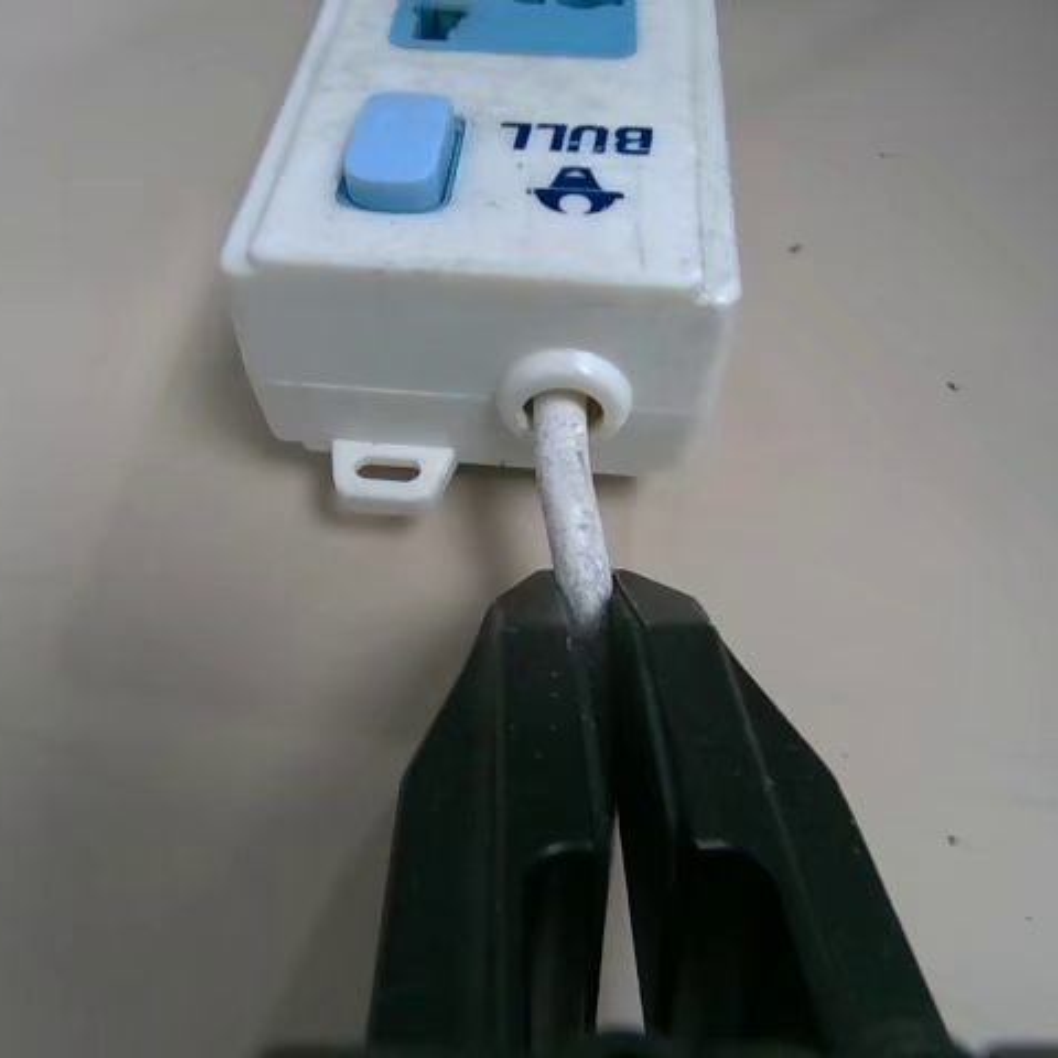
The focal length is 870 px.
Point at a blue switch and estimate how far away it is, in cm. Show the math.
Pixel: (402, 150)
Edge pixels: (349, 146), (454, 159)
Size in the image = √((454 − 349)² + (159 − 146)²) = 106 px
Real size ≈ 1.3 cm
Depth = focal length × real size / size in the image = 870 × 1.3 / 106 = 10.7 cm
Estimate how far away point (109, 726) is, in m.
0.110
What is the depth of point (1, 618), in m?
0.119
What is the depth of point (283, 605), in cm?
11.9
